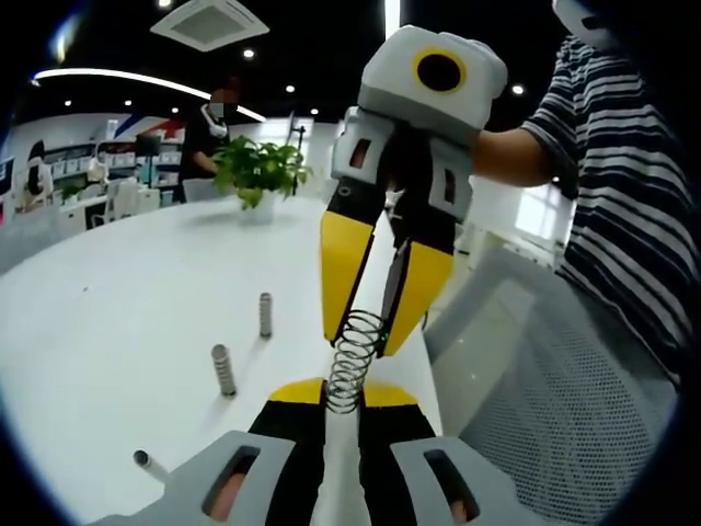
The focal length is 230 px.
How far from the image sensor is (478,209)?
12.682 feet

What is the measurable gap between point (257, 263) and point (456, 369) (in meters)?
0.416

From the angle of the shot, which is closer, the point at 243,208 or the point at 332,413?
the point at 332,413

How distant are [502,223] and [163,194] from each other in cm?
628.3

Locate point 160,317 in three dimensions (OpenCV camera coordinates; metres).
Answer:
(-0.256, 0.062, 0.239)

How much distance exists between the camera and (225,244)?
0.543 meters

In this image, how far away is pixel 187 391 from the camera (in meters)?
0.159

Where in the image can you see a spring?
(351, 359)

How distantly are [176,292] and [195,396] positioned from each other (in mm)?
216

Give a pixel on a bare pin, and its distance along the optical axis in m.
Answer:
(265, 313), 0.251 m

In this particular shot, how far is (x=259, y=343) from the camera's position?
9.78 inches

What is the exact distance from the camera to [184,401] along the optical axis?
147mm

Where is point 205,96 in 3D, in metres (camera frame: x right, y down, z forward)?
(-2.857, -3.528, 3.004)

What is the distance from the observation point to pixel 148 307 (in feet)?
0.814

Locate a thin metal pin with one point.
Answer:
(223, 370)

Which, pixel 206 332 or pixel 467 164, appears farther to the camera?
pixel 206 332

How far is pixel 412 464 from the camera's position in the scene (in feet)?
0.145

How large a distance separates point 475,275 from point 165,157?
500.9 cm

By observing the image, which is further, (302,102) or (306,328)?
(302,102)

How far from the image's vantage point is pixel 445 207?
0.335 ft
